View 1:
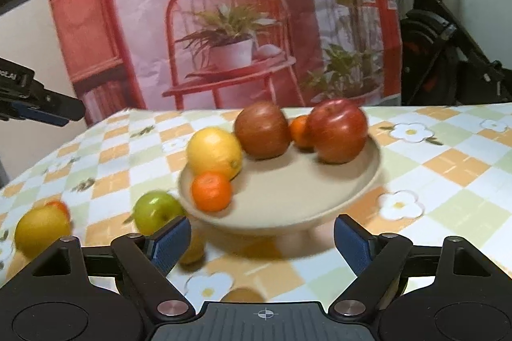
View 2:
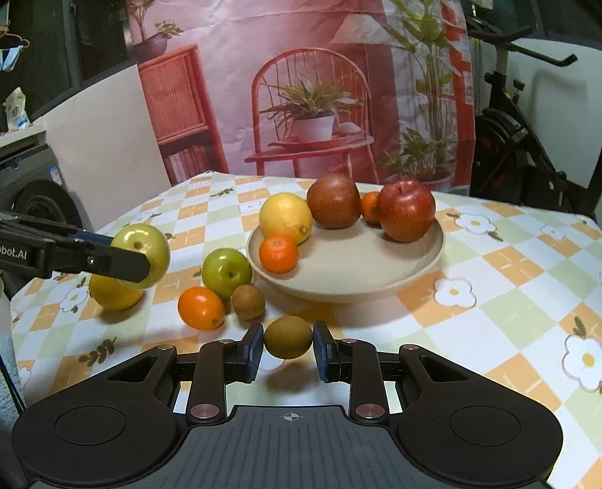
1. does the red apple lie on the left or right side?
right
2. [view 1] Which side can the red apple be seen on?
right
